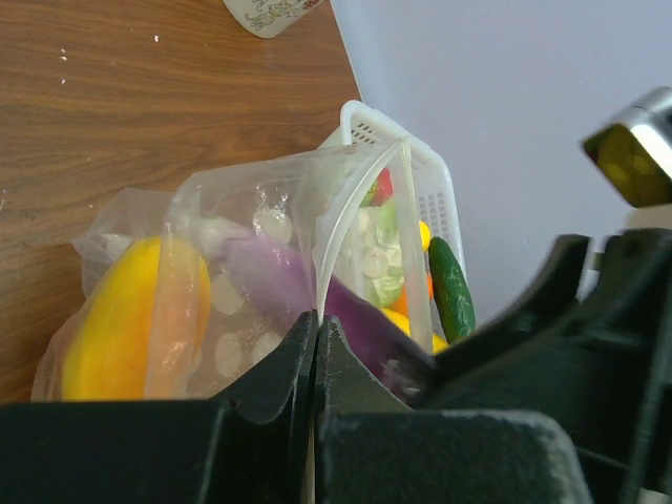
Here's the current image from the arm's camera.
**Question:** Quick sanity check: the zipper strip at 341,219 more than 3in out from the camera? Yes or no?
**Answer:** yes

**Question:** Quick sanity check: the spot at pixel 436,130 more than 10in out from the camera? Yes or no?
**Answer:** yes

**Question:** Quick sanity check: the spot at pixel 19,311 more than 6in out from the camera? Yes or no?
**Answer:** yes

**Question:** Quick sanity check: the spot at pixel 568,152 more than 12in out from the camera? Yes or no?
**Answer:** yes

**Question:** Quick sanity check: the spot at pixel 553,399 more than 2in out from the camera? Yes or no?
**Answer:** yes

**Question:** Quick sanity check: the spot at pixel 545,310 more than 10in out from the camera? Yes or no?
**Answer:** no

